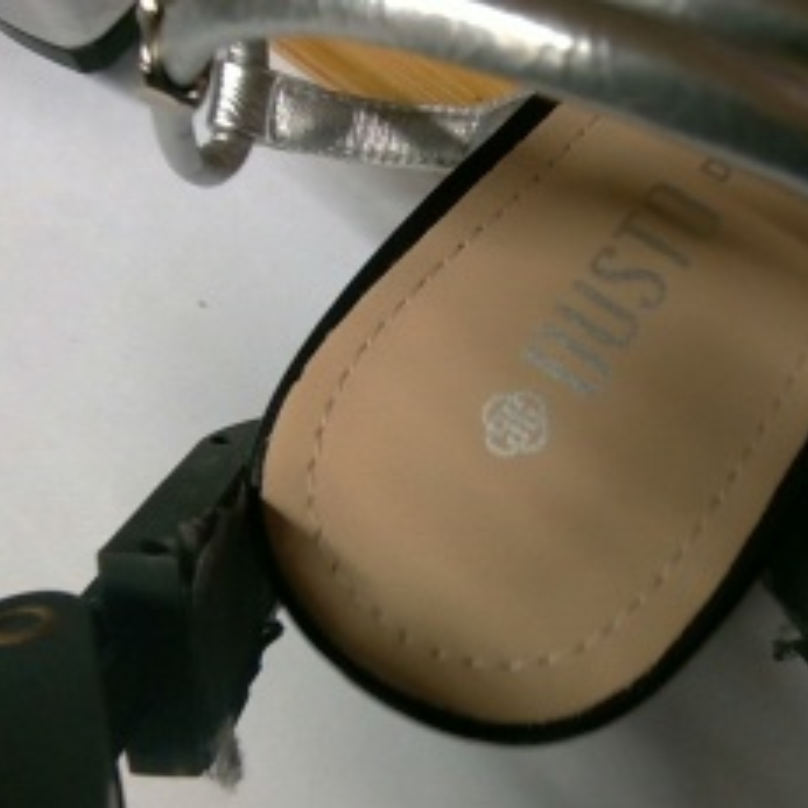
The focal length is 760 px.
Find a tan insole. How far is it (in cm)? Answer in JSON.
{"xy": [554, 407], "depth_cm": 7.4}
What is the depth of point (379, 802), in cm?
12.0
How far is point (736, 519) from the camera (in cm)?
7.2
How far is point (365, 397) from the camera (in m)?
0.077
